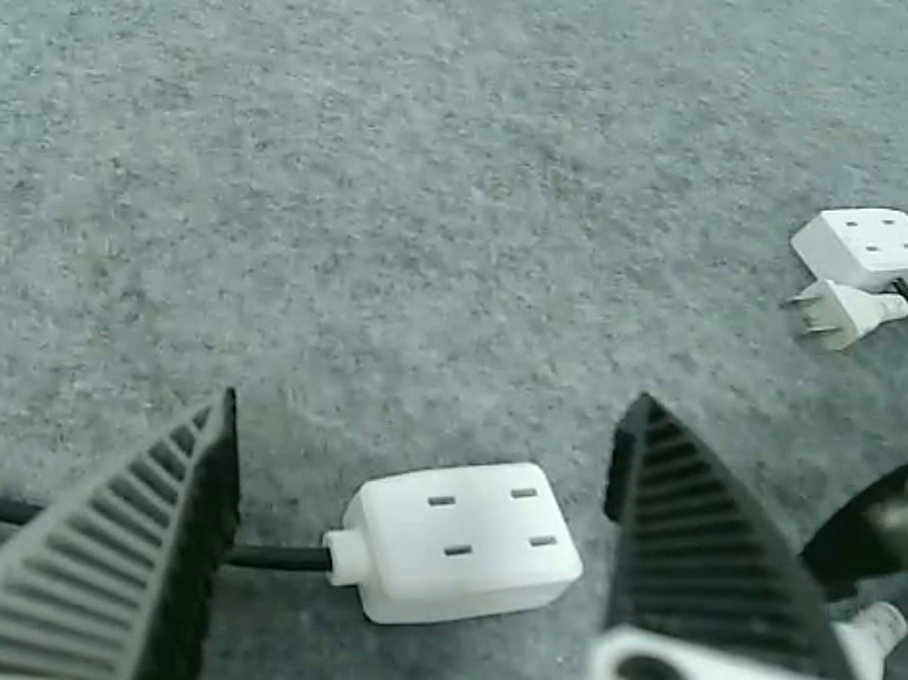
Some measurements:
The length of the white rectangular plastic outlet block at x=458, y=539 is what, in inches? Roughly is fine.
Somewhere around 2 in.
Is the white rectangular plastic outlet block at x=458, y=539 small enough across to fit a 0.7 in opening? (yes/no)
No.
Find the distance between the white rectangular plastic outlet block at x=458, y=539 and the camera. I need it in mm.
About 192 mm from the camera.
